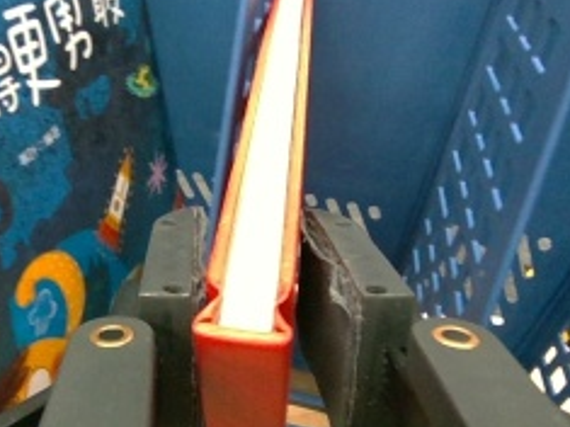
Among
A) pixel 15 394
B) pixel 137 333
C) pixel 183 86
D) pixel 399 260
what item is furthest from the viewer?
pixel 399 260

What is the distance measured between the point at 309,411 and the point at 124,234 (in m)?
0.176

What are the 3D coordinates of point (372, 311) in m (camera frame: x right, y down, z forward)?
(0.012, 0.014, 0.075)

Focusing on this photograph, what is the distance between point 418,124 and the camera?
0.245 meters

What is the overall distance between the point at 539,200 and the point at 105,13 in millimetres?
209

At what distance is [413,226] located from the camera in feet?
0.897

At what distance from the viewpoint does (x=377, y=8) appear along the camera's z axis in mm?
216

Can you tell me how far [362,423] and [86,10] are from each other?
16.7 cm

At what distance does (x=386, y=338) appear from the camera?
0.076 meters

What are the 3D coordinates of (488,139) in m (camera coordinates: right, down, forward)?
(0.067, -0.025, 0.190)

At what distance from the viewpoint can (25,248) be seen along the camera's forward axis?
0.522ft

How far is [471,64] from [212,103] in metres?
0.112

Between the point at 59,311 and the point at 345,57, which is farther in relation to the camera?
the point at 345,57

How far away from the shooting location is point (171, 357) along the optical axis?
0.074 m

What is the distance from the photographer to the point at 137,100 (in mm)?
224

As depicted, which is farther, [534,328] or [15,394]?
[534,328]

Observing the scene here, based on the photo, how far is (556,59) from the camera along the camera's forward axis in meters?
0.149

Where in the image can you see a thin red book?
[263, 171]
